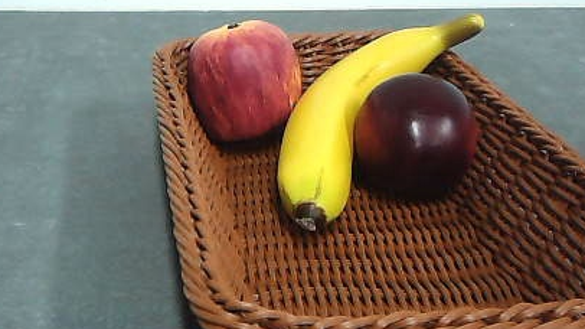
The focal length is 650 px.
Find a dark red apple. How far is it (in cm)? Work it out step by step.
Location: (242, 65)
Endpoints: (226, 24), (263, 134)
Span in the image = sqrt((263 - 226)^2 + (134 - 24)^2) = 116 px
Physical span ≈ 7.0 cm
Distance from the camera = focal length * physical span / span in the image = 650 * 7.0 / 116 = 39.2 cm
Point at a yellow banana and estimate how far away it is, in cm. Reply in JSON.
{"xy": [317, 146], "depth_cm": 34.6}
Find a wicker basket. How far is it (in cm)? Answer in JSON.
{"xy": [502, 283], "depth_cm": 31.5}
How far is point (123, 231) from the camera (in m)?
0.36
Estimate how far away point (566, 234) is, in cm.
29.7
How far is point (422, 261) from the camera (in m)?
0.33
